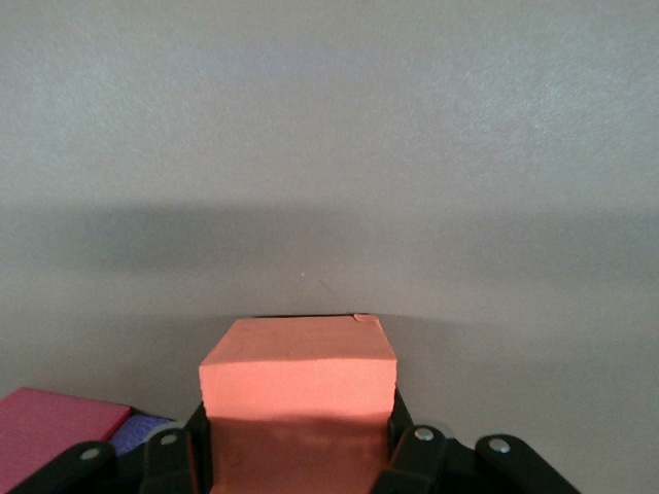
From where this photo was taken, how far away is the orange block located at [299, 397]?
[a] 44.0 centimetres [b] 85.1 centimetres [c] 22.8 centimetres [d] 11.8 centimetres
d
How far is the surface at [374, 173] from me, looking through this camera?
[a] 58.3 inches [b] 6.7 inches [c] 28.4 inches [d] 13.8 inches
b
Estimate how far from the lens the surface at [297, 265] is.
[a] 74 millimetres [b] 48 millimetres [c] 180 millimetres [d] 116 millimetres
c
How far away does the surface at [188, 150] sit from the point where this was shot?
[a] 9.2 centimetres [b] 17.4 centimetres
b
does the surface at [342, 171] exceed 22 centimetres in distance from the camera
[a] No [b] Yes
a
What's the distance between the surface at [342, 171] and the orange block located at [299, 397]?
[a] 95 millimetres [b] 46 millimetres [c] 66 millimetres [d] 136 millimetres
a
